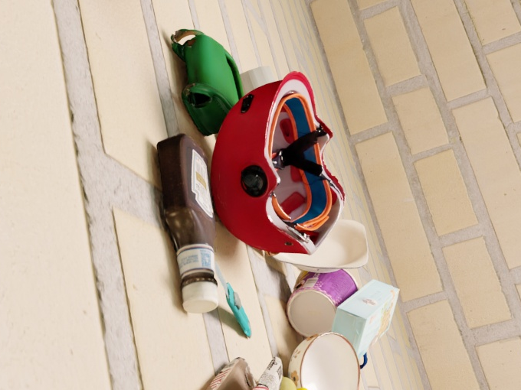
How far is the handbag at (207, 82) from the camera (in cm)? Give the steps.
Opposite edges: (194, 29), (215, 134)
Real span parallel to the image plane ≈ 14.9 cm
Span in the image = √((215 − 194)² + (134 − 29)²) = 107 px
Focal length ≈ 700 px
Distance = focal length × real span / span in the image = 700 × 14.9 / 107 = 97.5 cm
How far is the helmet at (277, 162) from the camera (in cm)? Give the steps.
Opposite edges: (290, 72), (289, 254)
Real span parallel to the image plane ≈ 24.0 cm
Span in the image = √((290 − 289)² + (254 − 72)²) = 182 px
Distance = focal length × real span / span in the image = 700 × 24.0 / 182 = 92.3 cm
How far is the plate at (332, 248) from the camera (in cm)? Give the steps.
Opposite edges: (271, 254), (367, 242)
Real span parallel to the image plane ≈ 15.8 cm
Span in the image = √((367 − 271)² + (254 − 242)²) = 97 px
Distance = focal length × real span / span in the image = 700 × 15.8 / 97 = 114.0 cm
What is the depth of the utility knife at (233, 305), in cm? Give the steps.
Opposite edges: (216, 263), (250, 338)
Real span parallel to the image plane ≈ 9.1 cm
Span in the image = √((250 − 216)² + (338 − 263)²) = 82 px
Distance = focal length × real span / span in the image = 700 × 9.1 / 82 = 77.7 cm
